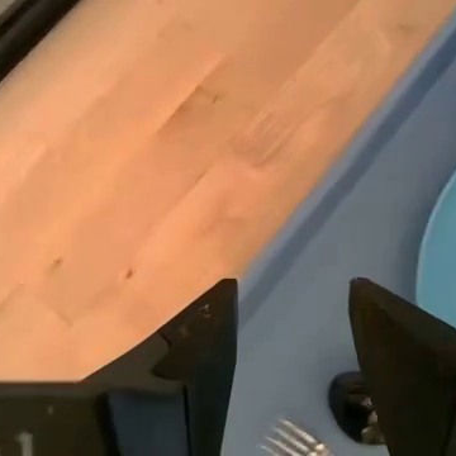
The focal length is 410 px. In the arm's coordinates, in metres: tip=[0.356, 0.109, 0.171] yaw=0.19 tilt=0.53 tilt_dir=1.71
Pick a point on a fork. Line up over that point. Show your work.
Fork: pixel (285, 437)
Going straight down, the gripper lands at: (267, 304)
Offset right in the picture ≈ 0.012 m
Offset up in the picture ≈ -0.085 m
Picture right, in the arm's axes = (cos(yaw), sin(yaw)) = (cos(0.19), sin(0.19)) = (0.982, 0.189)
Picture up, in the arm's axes = (-sin(yaw), cos(yaw)) = (-0.189, 0.982)
Move = offset right · picture right + offset up · picture up = 0.012 · (0.982, 0.189) + (-0.085) · (-0.189, 0.982) = (0.028, -0.081) m
Goal = tip + move = (0.356, 0.109) + (0.028, -0.081) = (0.384, 0.028) m
Length of the move = √(0.028² + (-0.081)²) = 0.086 m
Lined up to begin with (within 0.02 m)? 0.086 ≥ 0.02, so no
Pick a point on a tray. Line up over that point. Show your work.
Tray: pixel (350, 236)
Going straight down, the gripper lands at: (267, 304)
Offset right in the picture ≈ 0.057 m
Offset up in the picture ≈ 0.046 m
Picture right, in the arm's axes = (cos(yaw), sin(yaw)) = (cos(0.19), sin(0.19)) = (0.982, 0.189)
Picture up, in the arm's axes = (-sin(yaw), cos(yaw)) = (-0.189, 0.982)
Move = offset right · picture right + offset up · picture up = 0.057 · (0.982, 0.189) + 0.046 · (-0.189, 0.982) = (0.047, 0.056) m
Goal = tip + move = (0.356, 0.109) + (0.047, 0.056) = (0.403, 0.165) m
Length of the move = √(0.047² + 0.056²) = 0.073 m
Lined up to begin with (within 0.02 m)? 0.073 ≥ 0.02, so no
